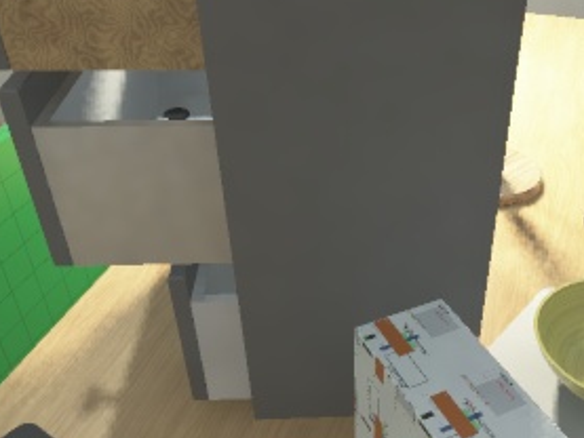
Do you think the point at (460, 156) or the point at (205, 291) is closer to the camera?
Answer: the point at (460, 156)
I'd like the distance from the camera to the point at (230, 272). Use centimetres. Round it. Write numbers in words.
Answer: sixty-five centimetres
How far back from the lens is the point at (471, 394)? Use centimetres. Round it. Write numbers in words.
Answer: thirty-five centimetres
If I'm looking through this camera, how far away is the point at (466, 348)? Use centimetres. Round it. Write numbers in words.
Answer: thirty-eight centimetres
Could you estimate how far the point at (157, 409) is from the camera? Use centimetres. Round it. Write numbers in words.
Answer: fifty-eight centimetres
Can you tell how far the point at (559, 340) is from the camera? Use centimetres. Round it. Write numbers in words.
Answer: fifty-nine centimetres
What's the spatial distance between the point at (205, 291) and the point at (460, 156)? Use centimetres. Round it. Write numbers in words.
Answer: twenty-one centimetres
